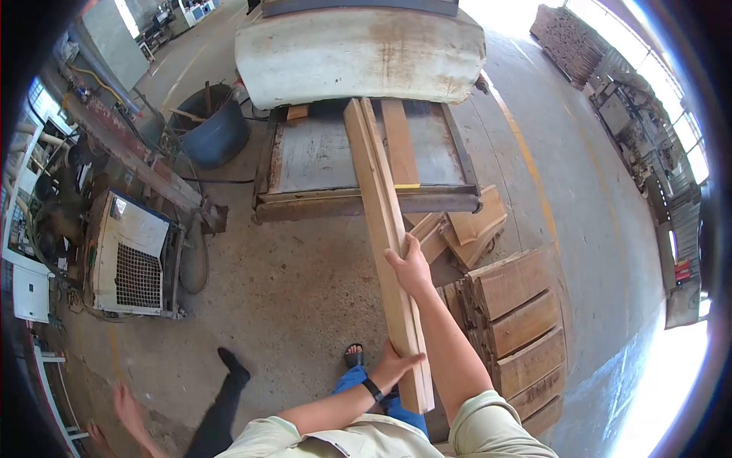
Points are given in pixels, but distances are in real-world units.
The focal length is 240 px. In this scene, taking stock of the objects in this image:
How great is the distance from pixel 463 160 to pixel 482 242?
84.4 centimetres

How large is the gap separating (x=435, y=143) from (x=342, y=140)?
1.038ft

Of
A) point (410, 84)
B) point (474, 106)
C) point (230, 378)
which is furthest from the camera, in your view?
point (474, 106)

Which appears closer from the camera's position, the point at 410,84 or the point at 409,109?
the point at 410,84

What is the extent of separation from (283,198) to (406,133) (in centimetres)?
44.4

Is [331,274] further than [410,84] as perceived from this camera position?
Yes

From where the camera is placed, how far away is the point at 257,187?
2.146ft

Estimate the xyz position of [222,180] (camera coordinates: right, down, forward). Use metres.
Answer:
(-1.129, -0.502, 1.651)

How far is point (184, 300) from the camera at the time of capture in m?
1.374

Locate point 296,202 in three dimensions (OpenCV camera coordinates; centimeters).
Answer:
(-18.1, -11.2, 65.7)

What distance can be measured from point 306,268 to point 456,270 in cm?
94.7

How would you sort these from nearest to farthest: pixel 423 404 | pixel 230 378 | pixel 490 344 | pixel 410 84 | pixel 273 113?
pixel 423 404 < pixel 410 84 < pixel 273 113 < pixel 490 344 < pixel 230 378

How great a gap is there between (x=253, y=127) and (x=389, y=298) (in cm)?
196.3

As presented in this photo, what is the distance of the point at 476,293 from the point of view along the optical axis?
1.031 meters

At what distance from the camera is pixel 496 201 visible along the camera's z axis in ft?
4.617

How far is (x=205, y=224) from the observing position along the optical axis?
5.021ft

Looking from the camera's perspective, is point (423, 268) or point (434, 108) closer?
point (423, 268)

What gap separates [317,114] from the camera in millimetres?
739

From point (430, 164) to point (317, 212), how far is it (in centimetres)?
37.8

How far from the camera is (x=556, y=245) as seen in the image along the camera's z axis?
1463 mm

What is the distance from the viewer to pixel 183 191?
3.534ft

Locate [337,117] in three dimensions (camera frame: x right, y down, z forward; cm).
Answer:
(-7.7, -43.1, 73.9)

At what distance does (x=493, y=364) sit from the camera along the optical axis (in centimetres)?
91.1
